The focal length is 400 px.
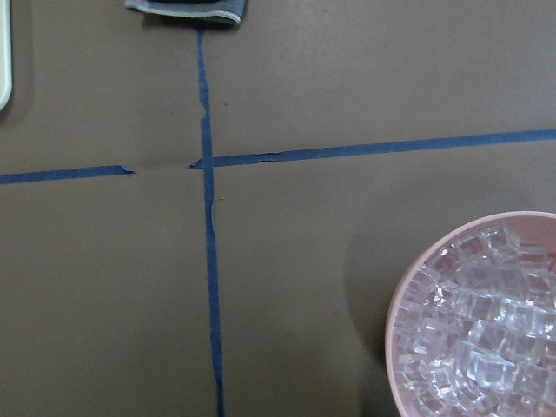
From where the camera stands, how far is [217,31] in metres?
0.409

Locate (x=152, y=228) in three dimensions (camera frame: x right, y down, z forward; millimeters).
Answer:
(-125, 21, 396)

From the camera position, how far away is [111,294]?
0.392m

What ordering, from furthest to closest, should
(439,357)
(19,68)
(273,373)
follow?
(19,68) > (273,373) > (439,357)

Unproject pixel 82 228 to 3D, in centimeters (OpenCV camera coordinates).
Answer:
(-19.4, 2.2, 39.8)

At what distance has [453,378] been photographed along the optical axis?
1.034 feet

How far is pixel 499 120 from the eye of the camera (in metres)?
0.393

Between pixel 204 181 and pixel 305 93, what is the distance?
0.437ft

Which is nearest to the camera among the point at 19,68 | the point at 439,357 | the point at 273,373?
the point at 439,357

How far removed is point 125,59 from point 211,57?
0.088 m

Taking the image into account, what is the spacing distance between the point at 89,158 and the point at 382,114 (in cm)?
29.6

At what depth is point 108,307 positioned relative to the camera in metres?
0.391

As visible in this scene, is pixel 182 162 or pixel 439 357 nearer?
pixel 439 357

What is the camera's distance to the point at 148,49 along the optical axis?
0.410 m

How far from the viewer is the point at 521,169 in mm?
388

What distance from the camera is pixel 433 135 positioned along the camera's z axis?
1.292ft

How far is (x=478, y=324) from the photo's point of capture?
12.55 inches

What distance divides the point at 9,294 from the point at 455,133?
46.6 cm

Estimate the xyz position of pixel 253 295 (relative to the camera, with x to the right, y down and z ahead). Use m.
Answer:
(-0.025, 0.086, 0.388)

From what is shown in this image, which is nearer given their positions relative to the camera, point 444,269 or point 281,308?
point 444,269

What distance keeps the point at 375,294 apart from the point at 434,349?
0.247 ft

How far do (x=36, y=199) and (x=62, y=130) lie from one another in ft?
0.243

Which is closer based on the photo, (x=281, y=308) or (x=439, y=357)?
(x=439, y=357)
